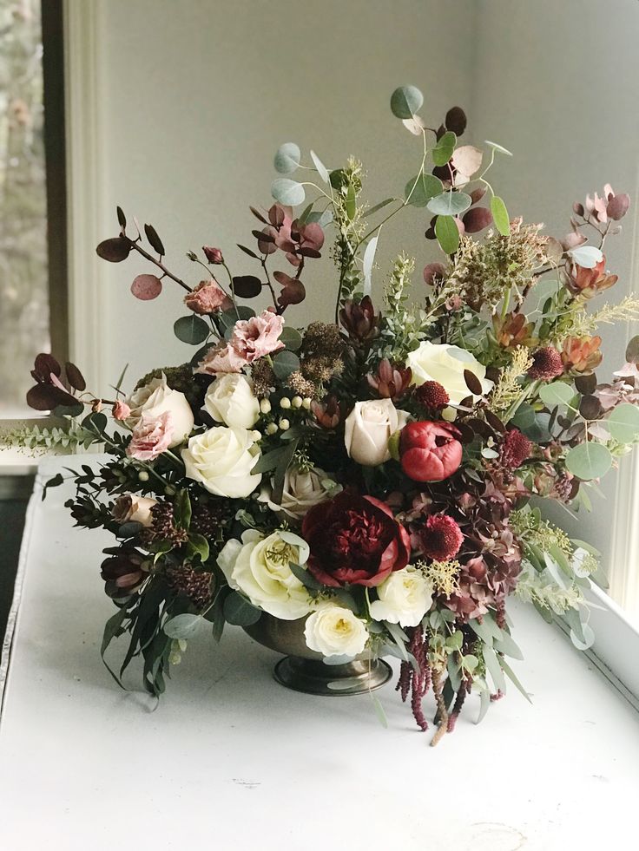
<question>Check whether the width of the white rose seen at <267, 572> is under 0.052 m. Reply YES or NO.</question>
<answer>NO</answer>
